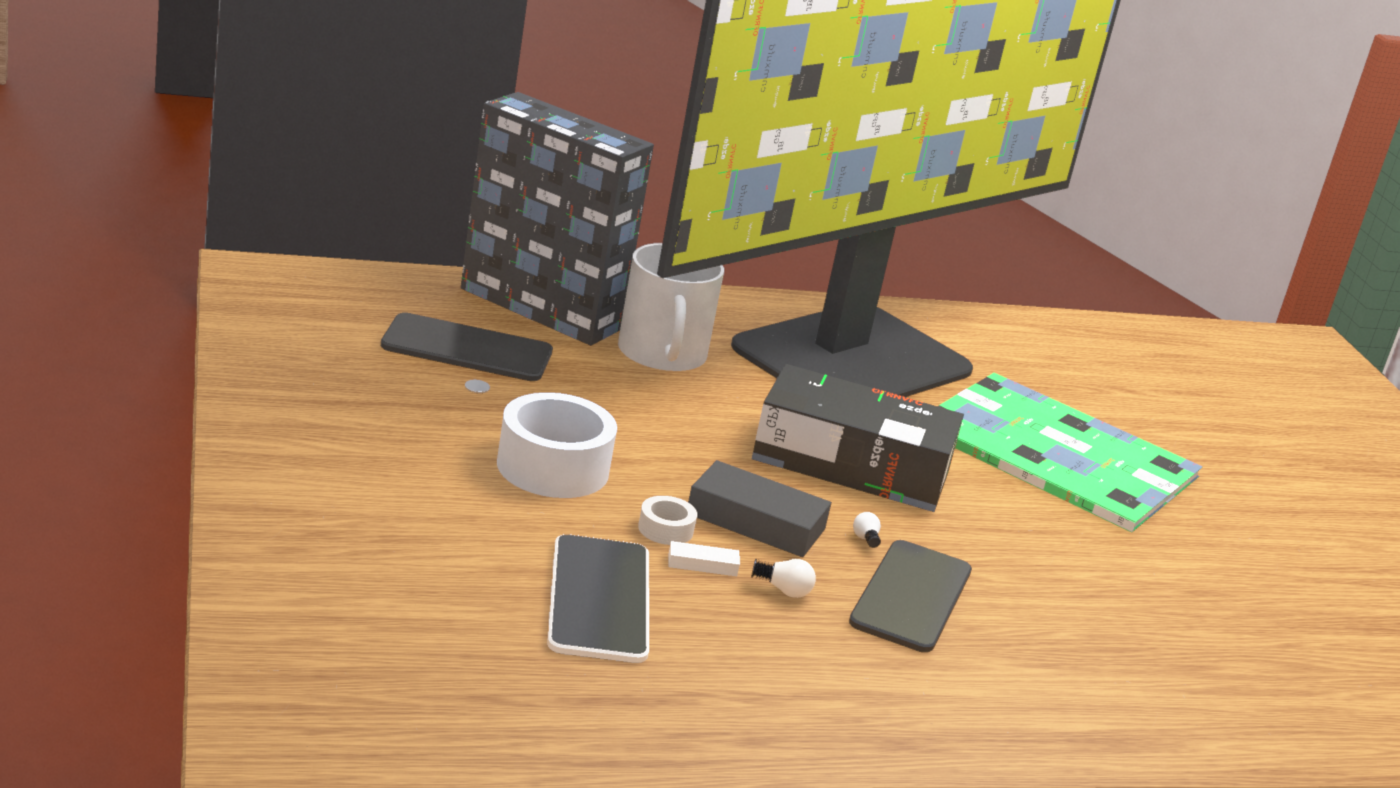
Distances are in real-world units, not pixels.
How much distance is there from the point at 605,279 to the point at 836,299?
0.240 m

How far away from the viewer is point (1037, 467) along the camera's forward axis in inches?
72.03

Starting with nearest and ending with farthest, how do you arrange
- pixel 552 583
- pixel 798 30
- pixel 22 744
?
pixel 552 583 < pixel 798 30 < pixel 22 744

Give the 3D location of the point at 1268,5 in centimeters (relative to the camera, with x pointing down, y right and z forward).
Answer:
(-85.1, 124.6, 423.7)

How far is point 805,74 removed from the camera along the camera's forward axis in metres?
1.731

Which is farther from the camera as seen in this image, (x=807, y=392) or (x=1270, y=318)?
(x=1270, y=318)

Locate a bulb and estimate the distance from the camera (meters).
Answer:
(868, 528), 1.663 meters

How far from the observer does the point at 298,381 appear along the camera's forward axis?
175.3cm

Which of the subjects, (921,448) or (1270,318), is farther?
(1270,318)

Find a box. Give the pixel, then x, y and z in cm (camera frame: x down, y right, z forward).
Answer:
(555,216), at (-17.3, -14.1, 188.9)

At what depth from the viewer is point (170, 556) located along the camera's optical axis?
9.553 feet

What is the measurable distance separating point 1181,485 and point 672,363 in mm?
506

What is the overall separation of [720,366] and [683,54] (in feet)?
12.159

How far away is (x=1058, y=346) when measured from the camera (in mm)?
2115

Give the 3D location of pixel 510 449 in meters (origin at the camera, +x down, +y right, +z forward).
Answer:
(0.047, -0.162, 1.652)

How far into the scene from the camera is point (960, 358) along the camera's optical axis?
2020mm

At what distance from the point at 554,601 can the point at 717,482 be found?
225 mm

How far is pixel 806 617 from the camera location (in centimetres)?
155.6

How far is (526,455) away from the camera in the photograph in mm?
1641
